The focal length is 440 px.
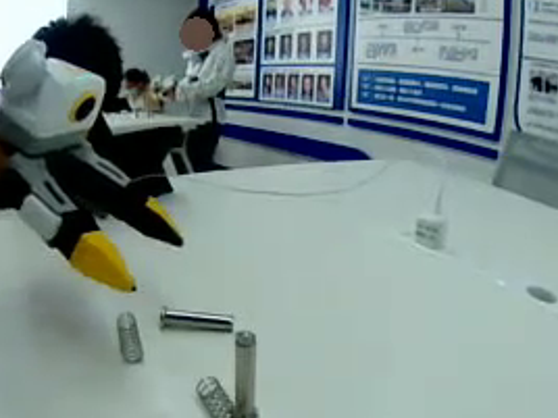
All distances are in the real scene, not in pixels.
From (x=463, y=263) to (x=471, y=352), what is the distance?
0.685 feet

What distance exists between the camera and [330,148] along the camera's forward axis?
10.832 ft

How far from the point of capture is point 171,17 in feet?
15.115

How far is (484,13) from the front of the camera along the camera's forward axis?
6.758ft

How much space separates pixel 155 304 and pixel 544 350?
350 millimetres

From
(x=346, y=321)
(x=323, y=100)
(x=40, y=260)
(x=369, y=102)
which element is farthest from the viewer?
(x=323, y=100)

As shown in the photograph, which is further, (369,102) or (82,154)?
(369,102)

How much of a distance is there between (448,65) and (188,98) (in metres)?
1.557

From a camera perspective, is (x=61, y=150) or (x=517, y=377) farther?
(x=61, y=150)

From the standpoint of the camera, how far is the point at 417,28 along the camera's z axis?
8.033 feet

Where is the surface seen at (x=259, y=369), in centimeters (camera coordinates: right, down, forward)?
(-1.3, 11.0, 28.6)

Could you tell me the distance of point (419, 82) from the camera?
8.278ft

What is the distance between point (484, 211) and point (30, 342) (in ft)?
2.550

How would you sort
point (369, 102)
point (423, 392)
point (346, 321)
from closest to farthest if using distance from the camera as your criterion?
point (423, 392)
point (346, 321)
point (369, 102)

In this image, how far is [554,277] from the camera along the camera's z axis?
0.488m

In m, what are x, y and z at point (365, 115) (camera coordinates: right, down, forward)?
(0.588, -0.658, 2.940)

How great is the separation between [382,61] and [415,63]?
10.92 inches

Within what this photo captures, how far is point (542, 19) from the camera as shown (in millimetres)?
1782

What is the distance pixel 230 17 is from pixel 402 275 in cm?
431.4

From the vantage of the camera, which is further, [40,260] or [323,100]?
[323,100]

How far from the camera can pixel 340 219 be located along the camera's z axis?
640mm

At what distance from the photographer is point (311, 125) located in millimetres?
3436

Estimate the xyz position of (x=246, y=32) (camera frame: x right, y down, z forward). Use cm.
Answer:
(-29.5, -173.2, 400.5)
